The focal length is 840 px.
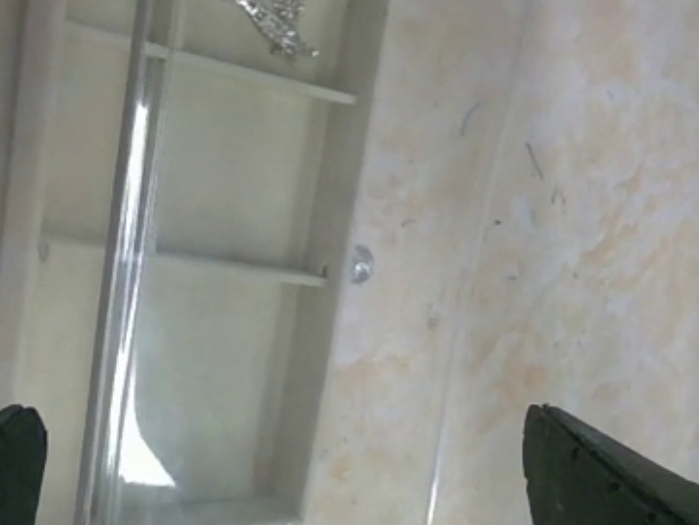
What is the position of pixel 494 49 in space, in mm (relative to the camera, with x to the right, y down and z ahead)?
(69, -103, 421)

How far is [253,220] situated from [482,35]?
0.15m

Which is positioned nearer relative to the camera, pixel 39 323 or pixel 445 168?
pixel 39 323

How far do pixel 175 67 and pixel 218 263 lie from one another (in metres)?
0.08

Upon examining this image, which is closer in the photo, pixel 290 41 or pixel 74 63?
pixel 74 63

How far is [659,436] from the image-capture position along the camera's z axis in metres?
0.58

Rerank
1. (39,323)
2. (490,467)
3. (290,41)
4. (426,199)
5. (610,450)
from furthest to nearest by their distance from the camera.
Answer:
(490,467)
(426,199)
(290,41)
(39,323)
(610,450)

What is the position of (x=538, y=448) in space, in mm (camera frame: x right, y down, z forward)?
(31, 31, 141)

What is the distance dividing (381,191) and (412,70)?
5.6 cm

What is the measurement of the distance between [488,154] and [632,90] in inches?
4.57

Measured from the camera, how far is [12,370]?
0.984ft

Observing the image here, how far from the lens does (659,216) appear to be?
532mm

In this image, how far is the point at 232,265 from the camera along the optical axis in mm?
350

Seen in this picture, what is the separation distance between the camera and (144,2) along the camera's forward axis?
0.31 metres

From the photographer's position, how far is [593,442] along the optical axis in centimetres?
12.1

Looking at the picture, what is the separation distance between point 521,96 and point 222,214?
180 millimetres

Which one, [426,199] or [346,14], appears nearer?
[346,14]

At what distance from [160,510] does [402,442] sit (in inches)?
5.40

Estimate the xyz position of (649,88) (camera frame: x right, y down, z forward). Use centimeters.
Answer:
(17.0, -9.9, 50.2)

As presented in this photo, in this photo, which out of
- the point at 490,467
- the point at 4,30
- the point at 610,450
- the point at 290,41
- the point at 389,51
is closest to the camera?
the point at 610,450

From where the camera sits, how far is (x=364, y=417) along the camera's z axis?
413 mm

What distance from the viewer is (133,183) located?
30.9 centimetres

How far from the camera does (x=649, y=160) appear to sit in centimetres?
51.5
